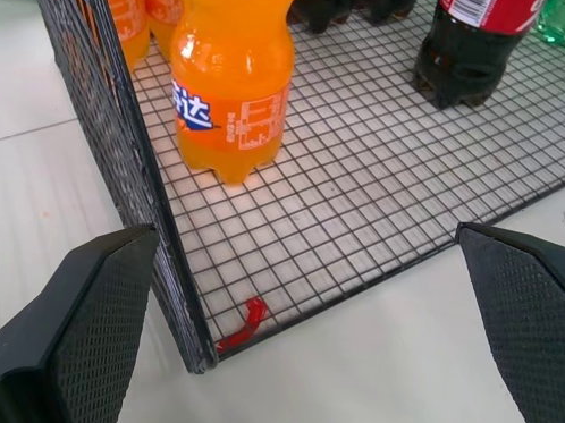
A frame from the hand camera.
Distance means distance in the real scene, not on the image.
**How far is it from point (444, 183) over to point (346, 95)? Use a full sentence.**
Between point (444, 183) and point (346, 95), the distance is 9.6 centimetres.

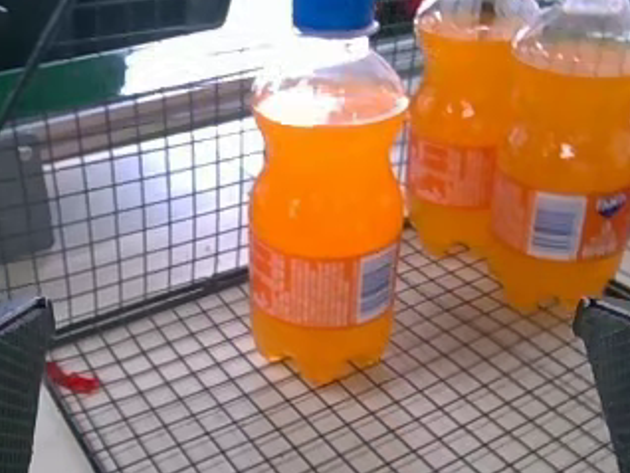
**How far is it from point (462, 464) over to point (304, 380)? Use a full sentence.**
Between point (462, 464) and point (304, 380), the distance is 7.6 centimetres.

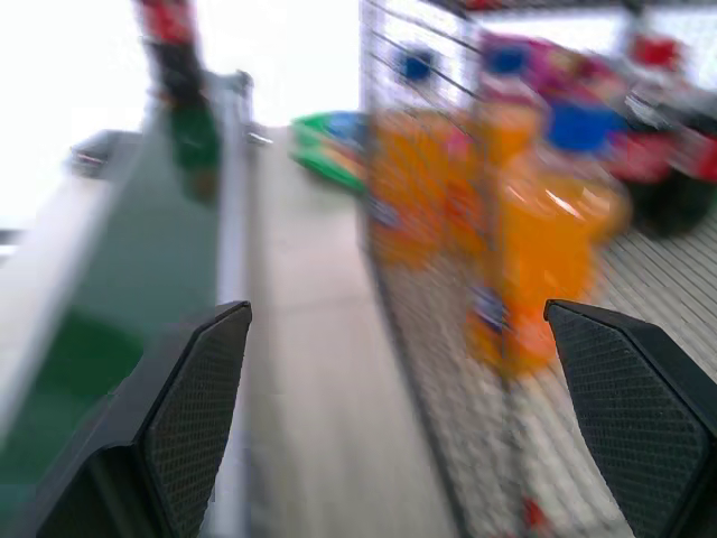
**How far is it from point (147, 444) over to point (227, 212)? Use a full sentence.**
Between point (147, 444) and point (227, 212), the distance is 27.4 centimetres.

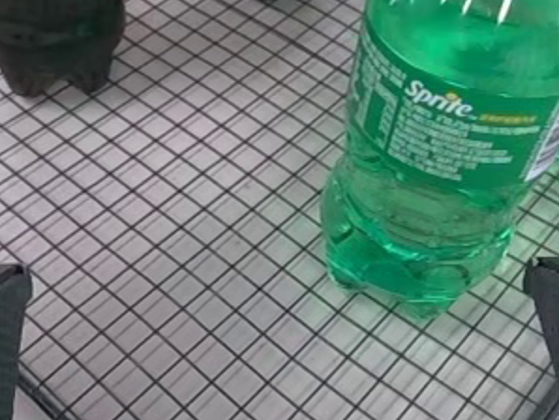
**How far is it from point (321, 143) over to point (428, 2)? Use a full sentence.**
Between point (321, 143) and point (428, 2), the distance is 13.9 centimetres.

